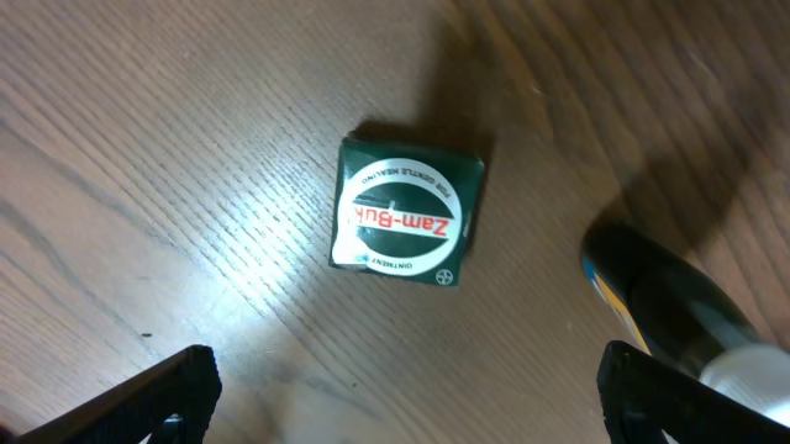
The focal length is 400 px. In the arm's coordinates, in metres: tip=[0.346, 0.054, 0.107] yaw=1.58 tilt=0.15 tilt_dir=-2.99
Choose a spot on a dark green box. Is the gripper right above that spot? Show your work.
Dark green box: at (407, 191)
Spot straight below the gripper: (400, 234)
Gap right in the image: about 0.003 m
Gap up in the image: about 0.021 m
Image right, in the arm's axes = (cos(yaw), sin(yaw)) = (cos(1.58), sin(1.58)) = (-0.009, 1.000)
Image up, in the arm's axes = (-sin(yaw), cos(yaw)) = (-1.000, -0.009)
Move = gap right * image right + gap up * image up = 0.003 * (-0.009, 1.000) + 0.021 * (-1.000, -0.009) = (-0.021, 0.003) m
Goal = tip + move = (0.346, 0.054) + (-0.021, 0.003) = (0.325, 0.057) m
Length of the move = sqrt((-0.021)^2 + 0.003^2) = 0.021 m
Lined up (within 0.02 m)? 0.021 >= 0.02, so no
